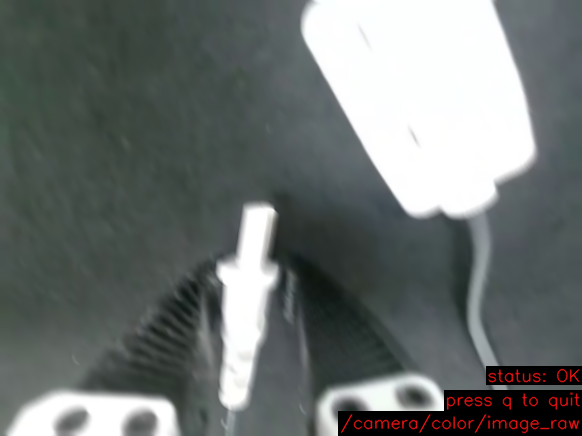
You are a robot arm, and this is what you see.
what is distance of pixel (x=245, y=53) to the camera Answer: 9.8 centimetres
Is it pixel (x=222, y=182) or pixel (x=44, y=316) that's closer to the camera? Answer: pixel (x=222, y=182)
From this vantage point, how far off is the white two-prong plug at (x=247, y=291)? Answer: 11.5 centimetres
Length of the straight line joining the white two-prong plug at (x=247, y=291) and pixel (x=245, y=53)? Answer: 6.2 centimetres
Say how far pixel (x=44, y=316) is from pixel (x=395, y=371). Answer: 12.1 centimetres
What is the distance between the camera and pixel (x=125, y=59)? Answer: 10.0 centimetres
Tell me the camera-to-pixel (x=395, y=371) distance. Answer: 8.7 centimetres
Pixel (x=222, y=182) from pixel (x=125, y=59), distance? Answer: 3.8 centimetres
